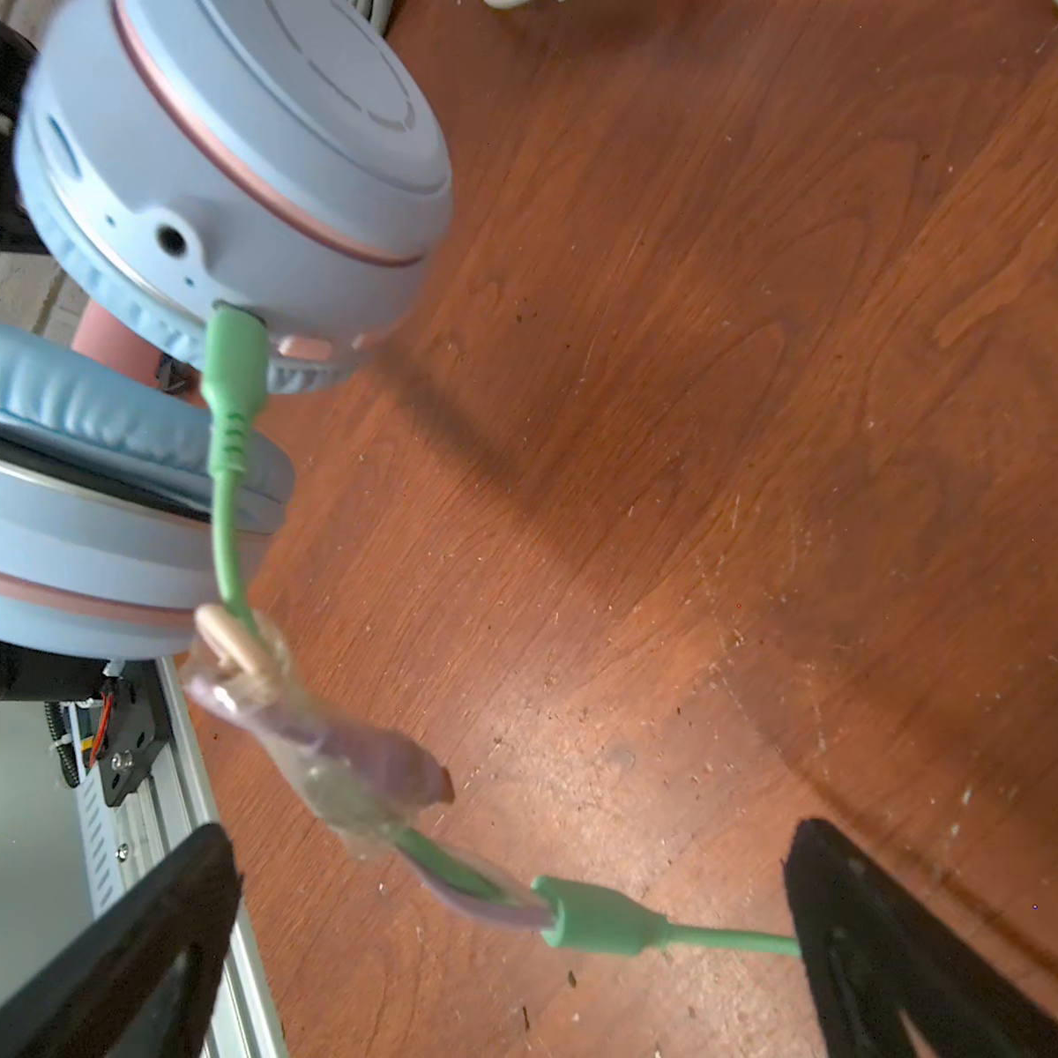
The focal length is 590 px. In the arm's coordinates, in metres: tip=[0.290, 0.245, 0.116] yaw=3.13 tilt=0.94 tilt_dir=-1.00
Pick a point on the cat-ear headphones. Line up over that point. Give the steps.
Cat-ear headphones: pixel (235, 160)
Where the gripper would land: (722, 776)
Offset right in the picture ≈ -0.026 m
Offset up in the picture ≈ 0.110 m
Picture right, in the arm's axes = (cos(yaw), sin(yaw)) = (cos(3.13), sin(3.13)) = (-1.000, 0.012)
Picture up, in the arm's axes = (-sin(yaw), cos(yaw)) = (-0.012, -1.000)
Move = offset right × picture right + offset up × picture up = -0.026 × (-1.000, 0.012) + 0.110 × (-0.012, -1.000) = (0.025, -0.110) m
New position = tip + move = (0.290, 0.245) + (0.025, -0.110) = (0.315, 0.135) m
Distance to move = √(0.025² + (-0.110)²) = 0.113 m
Lined up before the move (within 0.02 m)? 0.113 ≥ 0.02, so no
